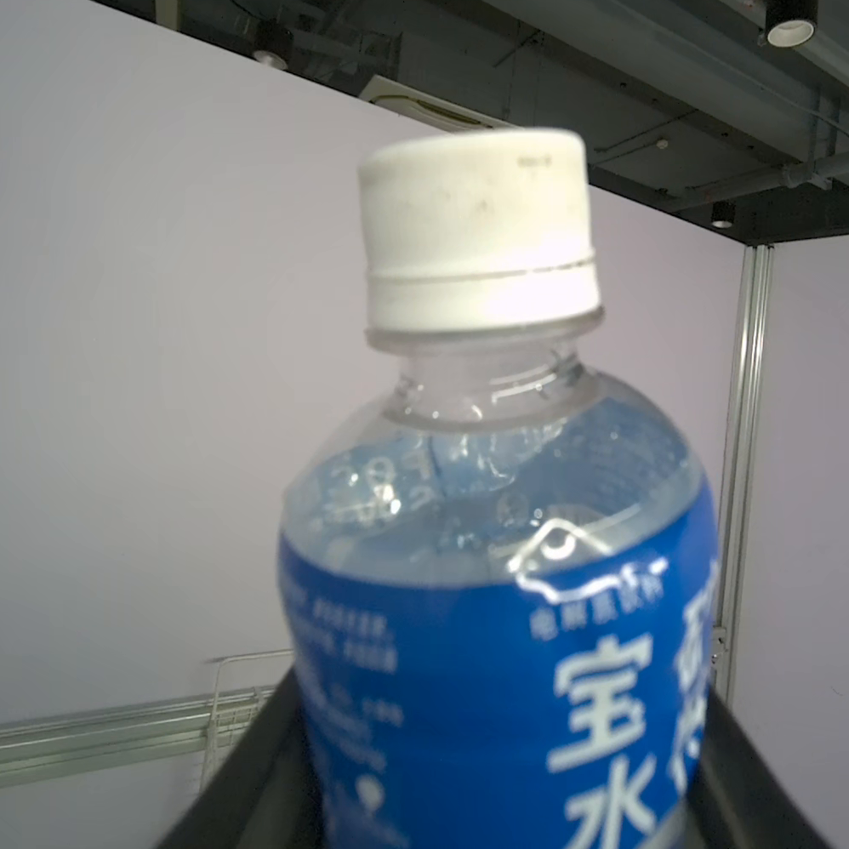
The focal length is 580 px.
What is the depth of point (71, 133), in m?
0.46
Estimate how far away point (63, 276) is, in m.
0.46
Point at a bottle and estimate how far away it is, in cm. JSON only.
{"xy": [566, 743], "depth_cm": 5.4}
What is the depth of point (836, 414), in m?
0.78
